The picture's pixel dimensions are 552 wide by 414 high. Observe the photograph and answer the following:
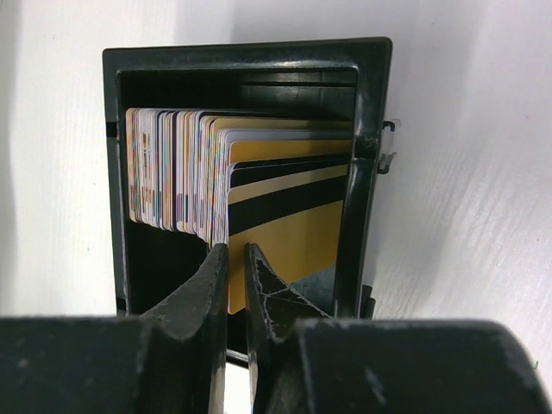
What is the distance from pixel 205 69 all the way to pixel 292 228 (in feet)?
0.239

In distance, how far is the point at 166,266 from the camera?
18.9 cm

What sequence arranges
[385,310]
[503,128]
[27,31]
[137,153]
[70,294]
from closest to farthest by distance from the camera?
[137,153], [503,128], [385,310], [27,31], [70,294]

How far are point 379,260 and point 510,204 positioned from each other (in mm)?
68

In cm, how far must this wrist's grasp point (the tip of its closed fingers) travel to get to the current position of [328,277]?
5.2

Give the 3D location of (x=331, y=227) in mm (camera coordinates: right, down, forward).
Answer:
(24, 9, 169)

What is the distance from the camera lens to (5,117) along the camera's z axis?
29.4cm

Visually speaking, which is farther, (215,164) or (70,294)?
(70,294)

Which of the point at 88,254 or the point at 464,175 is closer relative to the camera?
the point at 464,175

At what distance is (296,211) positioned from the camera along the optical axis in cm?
15.6

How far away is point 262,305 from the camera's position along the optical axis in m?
0.085

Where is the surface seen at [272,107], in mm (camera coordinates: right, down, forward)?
(-2, -50, 189)

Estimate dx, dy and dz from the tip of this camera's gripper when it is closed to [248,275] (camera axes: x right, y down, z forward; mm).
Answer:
(7, 5, -25)

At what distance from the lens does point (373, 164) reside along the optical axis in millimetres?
137

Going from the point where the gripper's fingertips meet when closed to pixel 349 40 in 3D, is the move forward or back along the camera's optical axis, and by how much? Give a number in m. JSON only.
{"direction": "back", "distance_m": 0.018}

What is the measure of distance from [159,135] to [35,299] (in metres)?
0.283

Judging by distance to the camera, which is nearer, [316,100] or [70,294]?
[316,100]

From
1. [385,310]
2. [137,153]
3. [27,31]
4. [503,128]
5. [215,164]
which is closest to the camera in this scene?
[215,164]

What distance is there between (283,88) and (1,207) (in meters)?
0.299

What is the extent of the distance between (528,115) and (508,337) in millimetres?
179

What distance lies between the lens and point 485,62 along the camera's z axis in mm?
179

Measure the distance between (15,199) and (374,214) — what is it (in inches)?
12.01

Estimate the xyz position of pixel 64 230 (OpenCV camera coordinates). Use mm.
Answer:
(-180, 20, 300)

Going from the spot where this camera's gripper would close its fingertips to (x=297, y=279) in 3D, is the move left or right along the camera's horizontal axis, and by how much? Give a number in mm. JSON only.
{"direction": "right", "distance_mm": 26}

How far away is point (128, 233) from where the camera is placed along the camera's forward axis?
17.3 centimetres

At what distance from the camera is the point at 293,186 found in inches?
5.99

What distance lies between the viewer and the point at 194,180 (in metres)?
0.148
